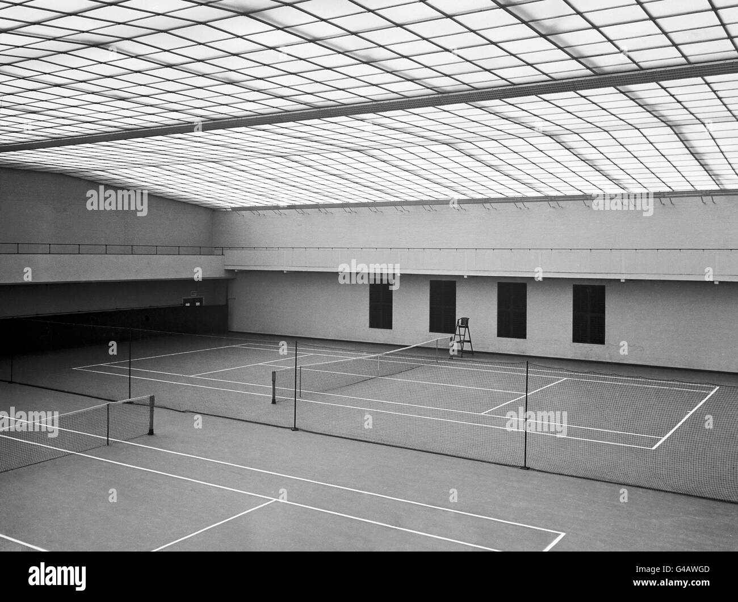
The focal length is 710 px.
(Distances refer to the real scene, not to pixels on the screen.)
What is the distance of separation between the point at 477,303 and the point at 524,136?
13419 mm

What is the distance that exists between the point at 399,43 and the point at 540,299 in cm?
2167

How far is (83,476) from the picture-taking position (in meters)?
16.4

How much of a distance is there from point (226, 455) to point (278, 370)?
14439mm

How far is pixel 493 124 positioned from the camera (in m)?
27.2

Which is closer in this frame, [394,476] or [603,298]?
[394,476]

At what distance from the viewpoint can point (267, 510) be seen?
14.4 meters

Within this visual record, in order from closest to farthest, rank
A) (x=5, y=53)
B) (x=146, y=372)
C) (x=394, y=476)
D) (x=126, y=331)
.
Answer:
1. (x=394, y=476)
2. (x=5, y=53)
3. (x=146, y=372)
4. (x=126, y=331)

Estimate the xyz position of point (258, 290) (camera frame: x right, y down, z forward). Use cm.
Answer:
(-771, -71, 4928)

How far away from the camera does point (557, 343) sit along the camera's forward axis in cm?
3806

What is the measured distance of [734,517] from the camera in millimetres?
14156

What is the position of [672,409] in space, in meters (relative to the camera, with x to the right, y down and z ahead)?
(10.66, 3.82, 24.73)

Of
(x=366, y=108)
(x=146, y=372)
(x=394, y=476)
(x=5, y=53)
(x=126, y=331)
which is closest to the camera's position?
(x=394, y=476)

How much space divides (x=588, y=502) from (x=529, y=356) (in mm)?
24292

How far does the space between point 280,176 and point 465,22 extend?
74.6 feet

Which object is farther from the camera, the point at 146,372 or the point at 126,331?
the point at 126,331

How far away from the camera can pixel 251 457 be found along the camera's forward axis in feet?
60.2

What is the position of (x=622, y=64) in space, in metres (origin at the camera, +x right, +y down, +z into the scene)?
(7.39, -6.88, 20.56)

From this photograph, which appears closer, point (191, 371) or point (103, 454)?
point (103, 454)

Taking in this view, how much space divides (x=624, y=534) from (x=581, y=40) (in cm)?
1266

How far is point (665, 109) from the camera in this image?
78.1 feet

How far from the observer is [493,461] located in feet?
59.7

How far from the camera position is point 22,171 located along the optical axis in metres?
39.0
